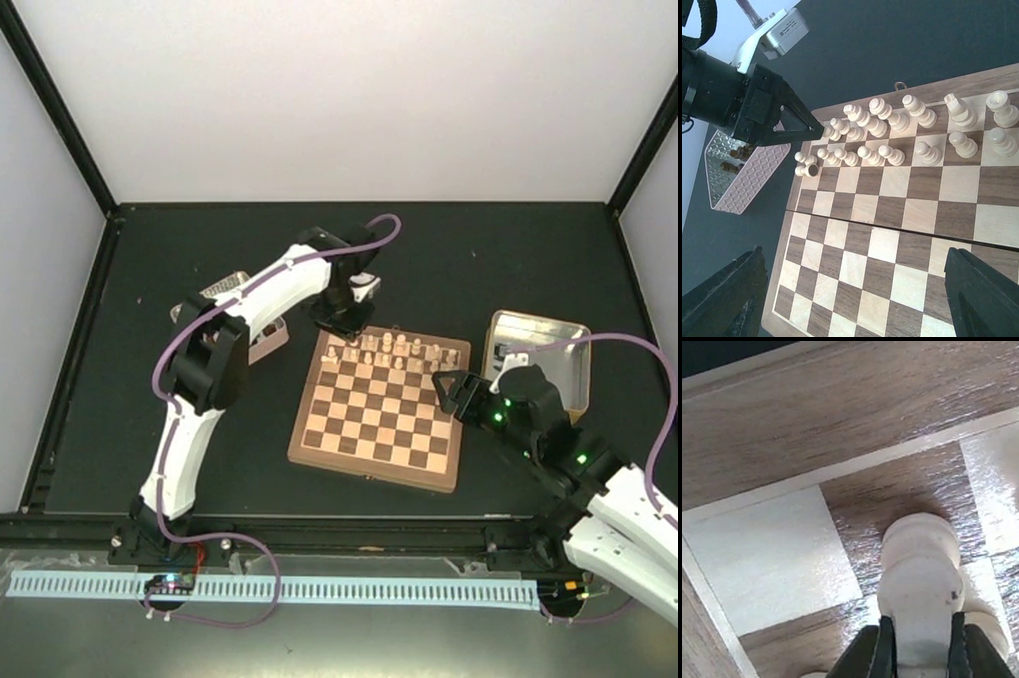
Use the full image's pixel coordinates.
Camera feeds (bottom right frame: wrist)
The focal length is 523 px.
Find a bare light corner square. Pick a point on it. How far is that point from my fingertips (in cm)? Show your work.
Where the fingertips would meet: pixel (922, 649), depth ≈ 9.6 cm
Bare light corner square: pixel (764, 553), depth ≈ 11.3 cm
Forward = object depth − fingertip depth = 11.3 − 9.6 = 1.7 cm
Right of the fingertips ≈ -3.4 cm
Down from the fingertips ≈ -1.5 cm
Total distance = √(forward² + right² + down²) = √(1.7² + (-3.4)² + (-1.5)²) = 4.1 cm
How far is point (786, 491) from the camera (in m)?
0.108
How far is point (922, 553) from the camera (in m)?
0.099
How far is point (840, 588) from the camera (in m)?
0.118
